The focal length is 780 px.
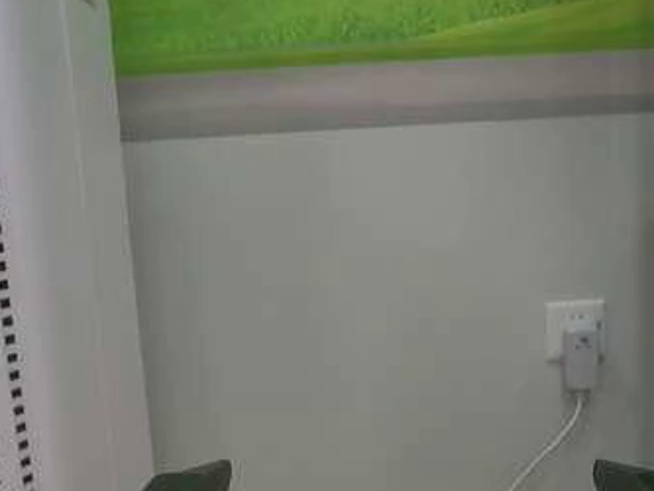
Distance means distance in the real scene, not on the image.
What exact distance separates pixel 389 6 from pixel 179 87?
0.302m

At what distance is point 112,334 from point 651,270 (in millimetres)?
744

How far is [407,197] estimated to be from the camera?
1.079 meters

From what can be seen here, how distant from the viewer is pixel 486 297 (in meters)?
1.091

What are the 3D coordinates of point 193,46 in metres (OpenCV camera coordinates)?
(-0.176, -0.264, 1.065)

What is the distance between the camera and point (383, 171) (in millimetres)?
1077

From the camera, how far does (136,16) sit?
1.062 meters

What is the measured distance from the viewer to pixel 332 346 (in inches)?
43.33

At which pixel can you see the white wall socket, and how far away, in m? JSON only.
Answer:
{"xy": [570, 313], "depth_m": 1.084}

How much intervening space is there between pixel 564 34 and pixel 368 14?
26.8 centimetres

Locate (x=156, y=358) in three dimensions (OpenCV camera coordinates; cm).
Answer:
(-24.0, 16.1, 110.1)

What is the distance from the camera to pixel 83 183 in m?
0.717

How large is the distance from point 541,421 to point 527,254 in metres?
0.248

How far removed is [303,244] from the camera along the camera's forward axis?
3.568 ft

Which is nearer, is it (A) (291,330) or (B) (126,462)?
(B) (126,462)

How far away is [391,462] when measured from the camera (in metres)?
1.115

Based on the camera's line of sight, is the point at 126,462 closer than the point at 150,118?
Yes

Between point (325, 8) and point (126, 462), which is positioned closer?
point (126, 462)
